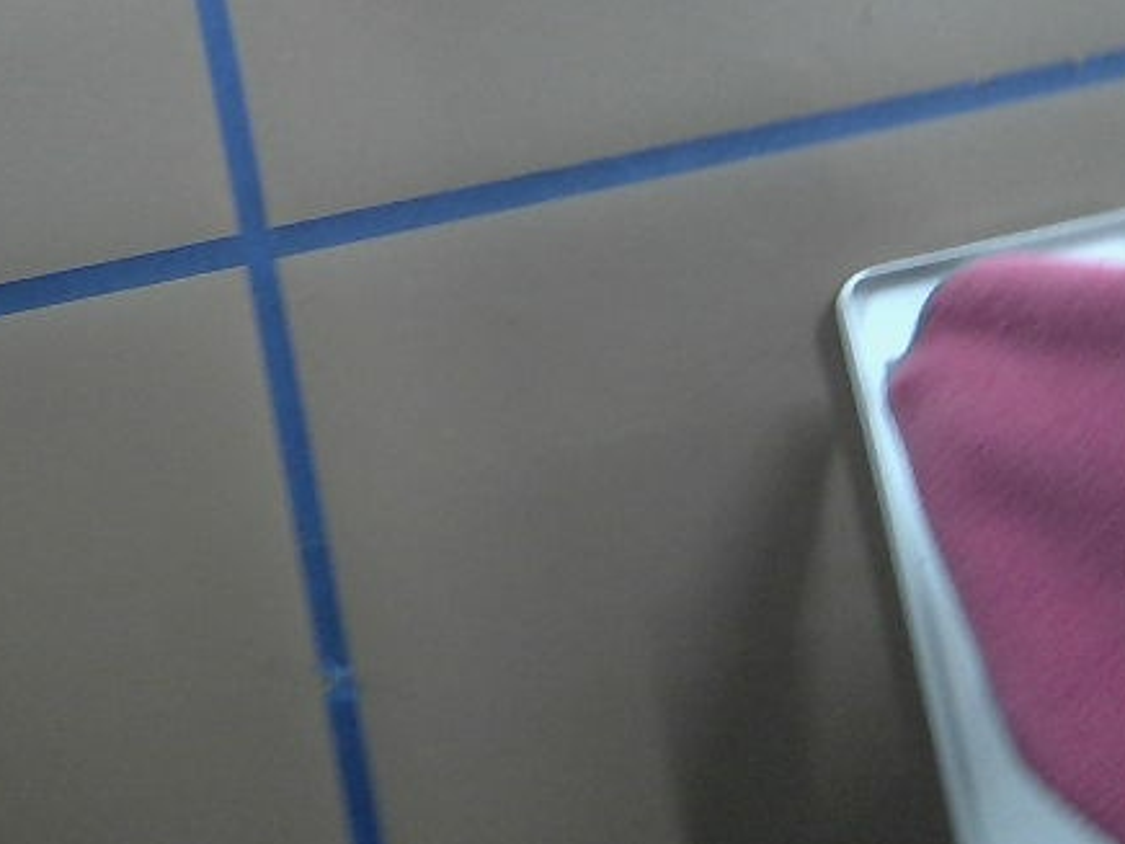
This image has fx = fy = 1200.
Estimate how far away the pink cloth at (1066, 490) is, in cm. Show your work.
True span: about 12.1 cm
Endpoints: (1066, 264), (1066, 796)
Span in pixels = 796 - 264 = 532 px
Depth = focal length * true span / span in pixels = 1200 * 12.1 / 532 = 27.3 cm
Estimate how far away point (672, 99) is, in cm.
38.3
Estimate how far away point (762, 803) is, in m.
0.36
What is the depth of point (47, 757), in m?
0.36
